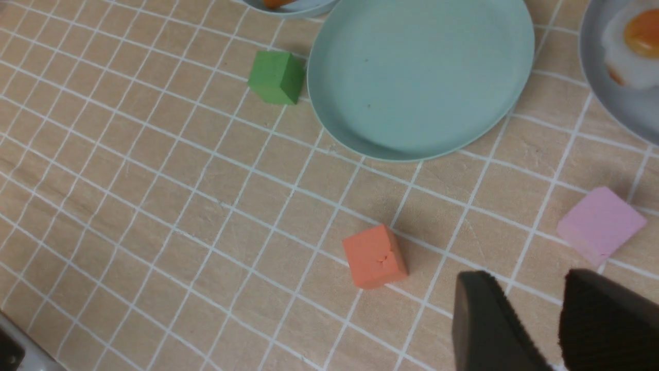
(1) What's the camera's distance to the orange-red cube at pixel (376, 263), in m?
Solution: Around 0.330 m.
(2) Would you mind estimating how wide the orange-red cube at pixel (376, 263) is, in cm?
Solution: 3.8 cm, roughly.
